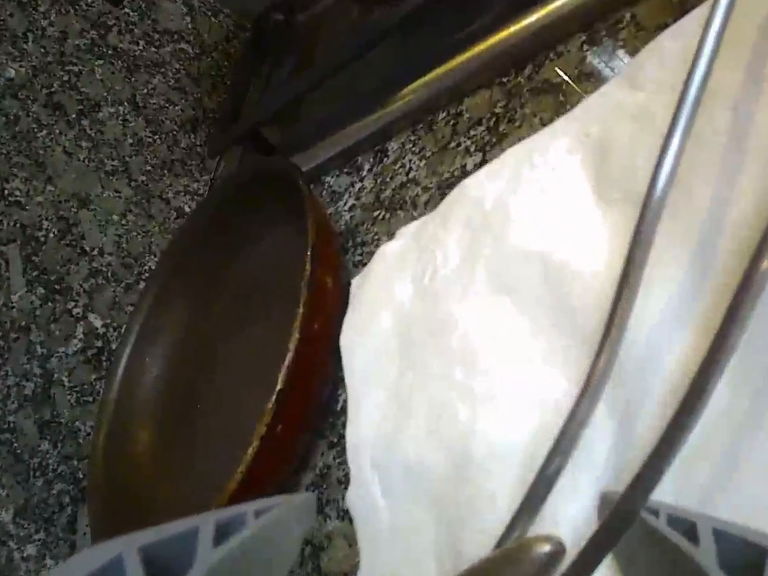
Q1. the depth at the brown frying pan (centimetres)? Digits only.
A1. 33.2

